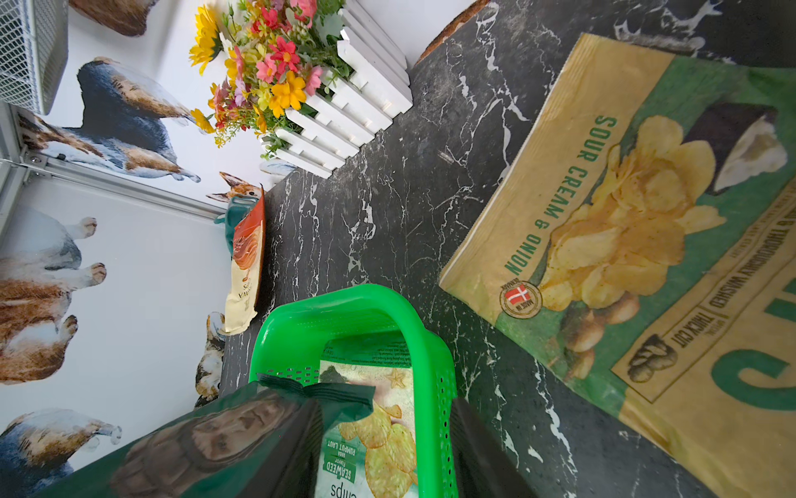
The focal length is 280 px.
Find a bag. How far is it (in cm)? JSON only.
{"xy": [623, 258], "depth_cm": 17.7}
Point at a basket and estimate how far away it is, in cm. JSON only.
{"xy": [360, 310], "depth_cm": 25.6}
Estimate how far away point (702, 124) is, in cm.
17.1
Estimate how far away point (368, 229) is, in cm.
39.8
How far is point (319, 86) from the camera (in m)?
0.321
